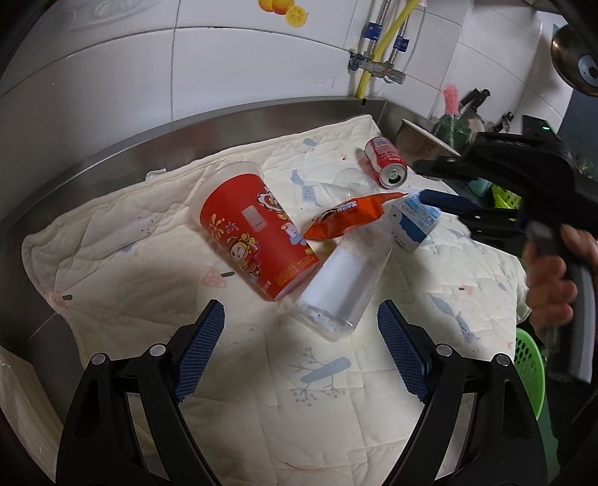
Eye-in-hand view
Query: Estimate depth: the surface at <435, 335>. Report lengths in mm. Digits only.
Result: 217
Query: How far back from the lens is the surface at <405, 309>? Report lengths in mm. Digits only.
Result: 234
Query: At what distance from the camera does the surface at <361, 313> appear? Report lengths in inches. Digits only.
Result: 7.8
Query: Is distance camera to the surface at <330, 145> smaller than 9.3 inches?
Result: no
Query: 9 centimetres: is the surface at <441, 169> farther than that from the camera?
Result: yes
